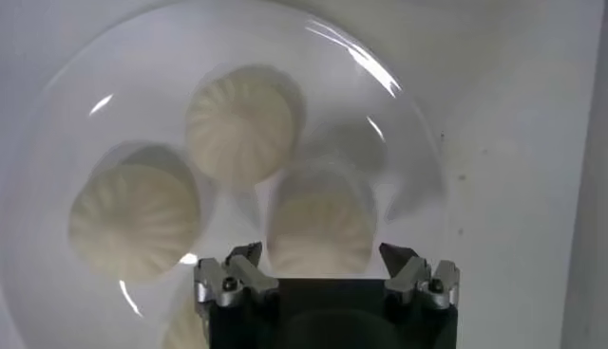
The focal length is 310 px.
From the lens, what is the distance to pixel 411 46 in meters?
0.266

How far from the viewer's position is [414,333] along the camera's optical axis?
13.1 cm

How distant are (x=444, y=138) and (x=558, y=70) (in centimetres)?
13.2

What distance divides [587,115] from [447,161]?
14.8 cm

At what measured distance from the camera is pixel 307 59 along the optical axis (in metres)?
0.240

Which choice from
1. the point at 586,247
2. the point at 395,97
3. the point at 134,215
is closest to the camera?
the point at 134,215

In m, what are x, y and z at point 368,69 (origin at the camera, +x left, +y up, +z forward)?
(-0.048, 0.084, 0.245)

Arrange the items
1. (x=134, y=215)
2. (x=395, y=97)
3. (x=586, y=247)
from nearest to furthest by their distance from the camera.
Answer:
1. (x=134, y=215)
2. (x=395, y=97)
3. (x=586, y=247)

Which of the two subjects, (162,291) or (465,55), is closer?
(162,291)

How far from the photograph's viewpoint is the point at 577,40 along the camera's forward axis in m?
0.288

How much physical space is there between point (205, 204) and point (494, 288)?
0.257m

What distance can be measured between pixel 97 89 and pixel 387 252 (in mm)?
230

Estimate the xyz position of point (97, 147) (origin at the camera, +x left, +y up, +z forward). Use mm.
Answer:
(150, 20, 221)

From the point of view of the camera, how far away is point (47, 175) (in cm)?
21.3

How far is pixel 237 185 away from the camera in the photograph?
240mm

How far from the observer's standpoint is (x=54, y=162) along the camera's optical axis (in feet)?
0.699

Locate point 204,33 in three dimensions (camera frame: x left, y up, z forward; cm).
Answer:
(7.5, 10.4, 22.5)

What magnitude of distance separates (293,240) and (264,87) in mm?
123

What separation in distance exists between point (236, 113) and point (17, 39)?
16.4 cm

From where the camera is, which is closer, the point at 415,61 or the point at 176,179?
the point at 176,179

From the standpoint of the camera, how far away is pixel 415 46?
0.876 feet

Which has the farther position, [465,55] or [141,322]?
[465,55]

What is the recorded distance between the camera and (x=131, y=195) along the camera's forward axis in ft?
0.711
